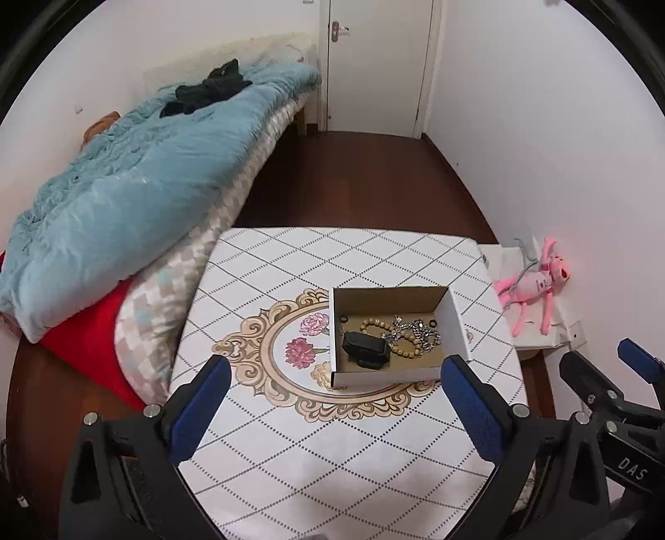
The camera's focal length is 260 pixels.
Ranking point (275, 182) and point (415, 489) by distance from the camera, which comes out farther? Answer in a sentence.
Between point (415, 489) and point (275, 182), the one that lies farther from the camera is point (275, 182).
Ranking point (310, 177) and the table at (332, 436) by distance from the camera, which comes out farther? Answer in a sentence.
Between the table at (332, 436) and point (310, 177), the one that lies farther from the camera is point (310, 177).
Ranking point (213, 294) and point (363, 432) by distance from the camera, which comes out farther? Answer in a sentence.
Between point (363, 432) and point (213, 294), the one that lies farther from the camera is point (213, 294).
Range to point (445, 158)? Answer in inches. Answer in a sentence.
The depth of point (445, 158) is 62.6 inches.
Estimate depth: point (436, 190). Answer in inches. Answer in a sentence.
In this image, the depth of point (436, 190) is roughly 57.4 inches.
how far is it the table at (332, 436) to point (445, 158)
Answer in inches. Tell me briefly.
Straight-line distance, the table at (332, 436) to point (445, 158): 74.5 inches.
